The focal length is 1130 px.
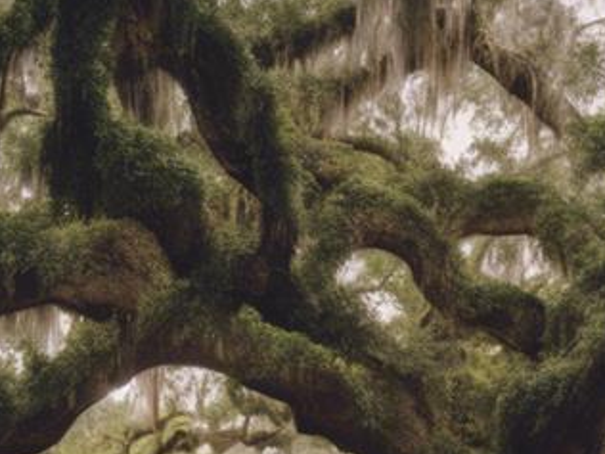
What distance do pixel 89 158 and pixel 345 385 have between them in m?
3.41

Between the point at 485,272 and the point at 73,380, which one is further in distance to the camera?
the point at 485,272

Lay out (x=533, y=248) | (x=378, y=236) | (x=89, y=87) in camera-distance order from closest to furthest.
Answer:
(x=89, y=87) → (x=378, y=236) → (x=533, y=248)

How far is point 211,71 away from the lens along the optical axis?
11.0 meters

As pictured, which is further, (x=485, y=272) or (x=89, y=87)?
(x=485, y=272)

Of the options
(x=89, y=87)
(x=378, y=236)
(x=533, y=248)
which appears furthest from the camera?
(x=533, y=248)

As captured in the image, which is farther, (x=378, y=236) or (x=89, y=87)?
(x=378, y=236)

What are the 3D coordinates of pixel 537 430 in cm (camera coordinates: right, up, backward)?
(237, -204, -1115)

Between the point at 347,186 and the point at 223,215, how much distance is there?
1.61 m

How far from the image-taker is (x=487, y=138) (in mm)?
16930

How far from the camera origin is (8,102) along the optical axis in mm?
13908

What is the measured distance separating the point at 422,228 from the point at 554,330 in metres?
1.99

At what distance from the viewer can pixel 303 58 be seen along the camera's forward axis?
14232mm

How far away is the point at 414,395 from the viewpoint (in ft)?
40.7

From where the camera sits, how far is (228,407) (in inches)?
700

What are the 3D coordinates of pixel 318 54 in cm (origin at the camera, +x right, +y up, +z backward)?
(22, 210, -1431)

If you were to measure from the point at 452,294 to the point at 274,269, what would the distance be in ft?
8.46

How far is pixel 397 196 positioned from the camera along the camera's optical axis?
42.8 feet

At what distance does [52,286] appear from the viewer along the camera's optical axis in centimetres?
1082

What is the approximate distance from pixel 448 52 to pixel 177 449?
8.07 metres

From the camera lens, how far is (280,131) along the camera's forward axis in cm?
1089

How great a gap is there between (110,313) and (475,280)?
461 centimetres

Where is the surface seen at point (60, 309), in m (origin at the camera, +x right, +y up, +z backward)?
(-2.53, -0.88, -12.01)
